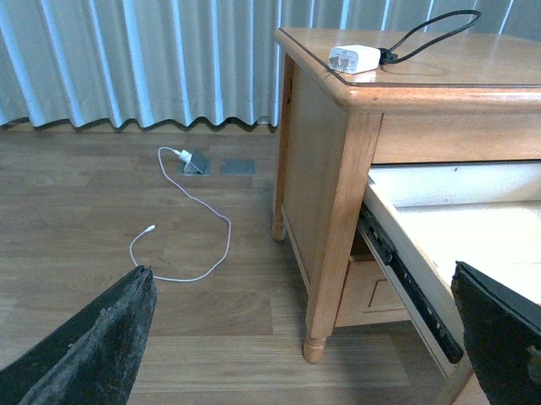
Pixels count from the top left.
**Question:** In the actual world, the floor socket at (195, 162) is how far from the charger at (355, 59), in inches? Use a full sentence.
**Answer:** The distance separating the floor socket at (195, 162) and the charger at (355, 59) is roughly 39.9 inches.

**Question:** Distance of the spot at pixel (111, 380) from the lens, in inches? Use a full sentence.
**Answer:** The spot at pixel (111, 380) has a depth from the camera of 3.1 inches.

**Question:** How far apart, point to point, are the spot at pixel (245, 339) and the spot at pixel (111, 380), in inches? Use a full sentence.
**Answer:** The spot at pixel (245, 339) and the spot at pixel (111, 380) are 26.7 inches apart.

**Question:** which one closer to camera, the charger at (355, 59) or the floor socket at (195, 162)? Use a full sentence.
**Answer:** Of the charger at (355, 59) and the floor socket at (195, 162), the camera is closer to the charger.

**Question:** Find the depth of the spot at pixel (32, 8). I need it in inches. Use a full sentence.
**Answer:** The photo places the spot at pixel (32, 8) at a depth of 50.9 inches.

